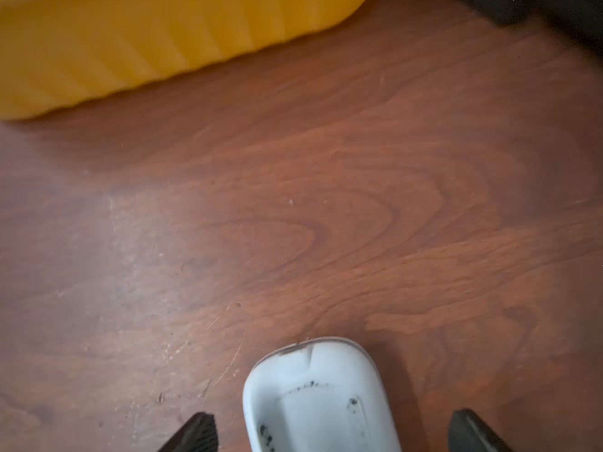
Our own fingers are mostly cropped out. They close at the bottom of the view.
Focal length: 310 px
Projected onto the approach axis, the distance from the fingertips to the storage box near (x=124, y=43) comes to 8.2 cm.
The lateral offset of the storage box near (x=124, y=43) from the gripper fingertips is 8.6 cm to the left.
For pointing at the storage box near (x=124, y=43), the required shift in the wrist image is up.
